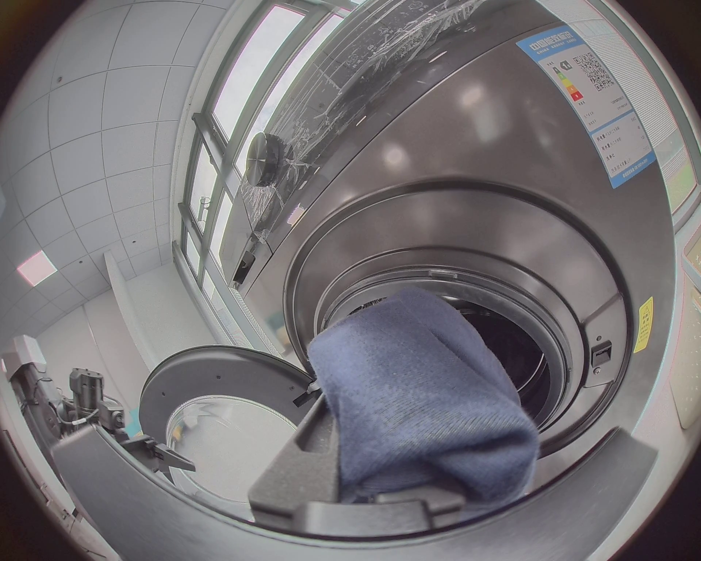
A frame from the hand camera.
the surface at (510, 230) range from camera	4.0 in.
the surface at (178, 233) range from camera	101.0 in.
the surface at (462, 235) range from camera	4.8 in.
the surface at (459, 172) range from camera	4.0 in.
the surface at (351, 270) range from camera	7.6 in.
